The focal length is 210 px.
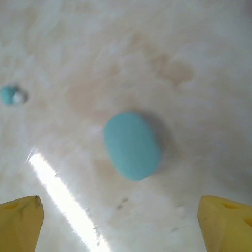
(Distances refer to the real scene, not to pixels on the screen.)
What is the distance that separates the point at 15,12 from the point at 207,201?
28.2cm

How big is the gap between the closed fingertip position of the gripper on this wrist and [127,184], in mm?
102

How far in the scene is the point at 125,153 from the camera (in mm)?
170

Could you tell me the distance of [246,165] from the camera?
7.05 inches

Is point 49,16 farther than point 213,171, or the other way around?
point 49,16

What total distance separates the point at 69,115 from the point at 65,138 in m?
0.025

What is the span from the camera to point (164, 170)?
0.621 ft

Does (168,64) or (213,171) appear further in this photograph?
(168,64)

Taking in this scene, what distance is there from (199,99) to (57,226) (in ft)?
0.598

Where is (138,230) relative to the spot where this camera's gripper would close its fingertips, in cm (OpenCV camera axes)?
(1.4, 5.8, 9.2)

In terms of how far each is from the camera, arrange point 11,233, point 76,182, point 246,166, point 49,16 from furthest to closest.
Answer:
point 49,16 > point 76,182 > point 246,166 > point 11,233

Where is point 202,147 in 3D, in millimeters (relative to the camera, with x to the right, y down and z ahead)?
(68, 19, 187)

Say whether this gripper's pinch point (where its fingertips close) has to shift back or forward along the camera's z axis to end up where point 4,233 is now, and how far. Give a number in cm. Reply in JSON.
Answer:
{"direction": "back", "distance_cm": 3.0}

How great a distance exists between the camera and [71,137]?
0.682 feet

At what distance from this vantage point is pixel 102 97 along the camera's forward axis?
0.685 ft

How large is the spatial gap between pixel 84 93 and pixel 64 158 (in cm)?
6.9

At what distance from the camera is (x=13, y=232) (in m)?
0.068

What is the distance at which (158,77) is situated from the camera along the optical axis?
20.2 cm

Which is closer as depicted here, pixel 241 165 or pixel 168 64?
pixel 241 165

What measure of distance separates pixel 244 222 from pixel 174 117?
0.438 ft

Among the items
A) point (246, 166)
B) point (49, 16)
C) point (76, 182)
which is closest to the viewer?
point (246, 166)

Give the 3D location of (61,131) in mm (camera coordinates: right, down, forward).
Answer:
(-66, 6, 210)

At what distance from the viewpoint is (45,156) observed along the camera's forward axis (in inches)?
8.25

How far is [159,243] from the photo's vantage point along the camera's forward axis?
0.594ft

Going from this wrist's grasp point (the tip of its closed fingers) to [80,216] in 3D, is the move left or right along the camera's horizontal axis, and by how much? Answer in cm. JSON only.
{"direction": "left", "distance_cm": 4.1}

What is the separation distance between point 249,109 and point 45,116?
0.197 metres

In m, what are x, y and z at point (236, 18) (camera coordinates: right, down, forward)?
(0.104, -0.102, 0.198)
